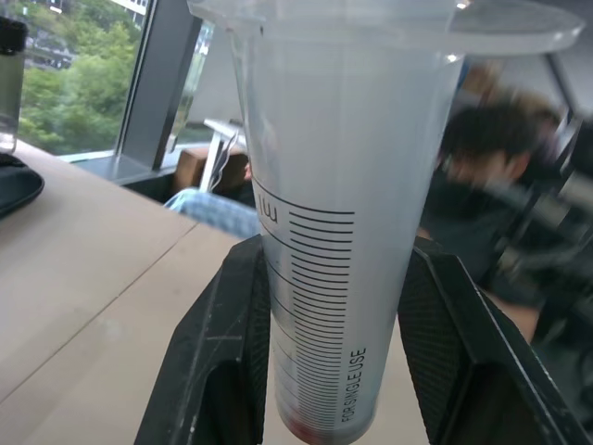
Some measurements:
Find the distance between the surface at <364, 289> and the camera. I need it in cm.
~7.2 cm

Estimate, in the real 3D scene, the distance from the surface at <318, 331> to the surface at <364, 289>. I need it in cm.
~1.5 cm

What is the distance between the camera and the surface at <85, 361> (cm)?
~25.5 cm

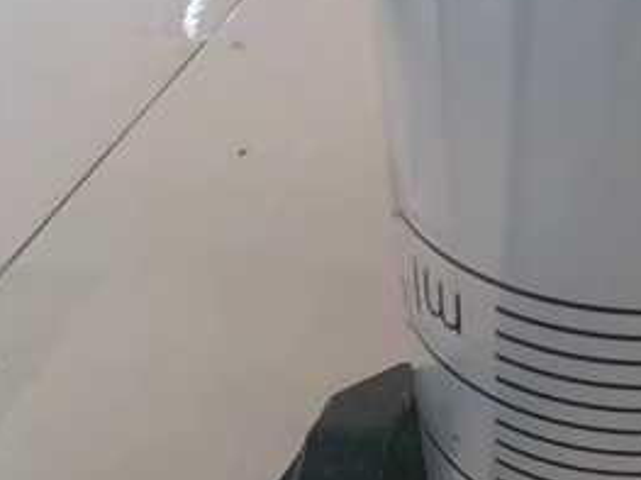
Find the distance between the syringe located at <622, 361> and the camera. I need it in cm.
~6.1 cm

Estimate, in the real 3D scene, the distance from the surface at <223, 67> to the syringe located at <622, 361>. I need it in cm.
~32.3 cm

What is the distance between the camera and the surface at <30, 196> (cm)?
~29.6 cm

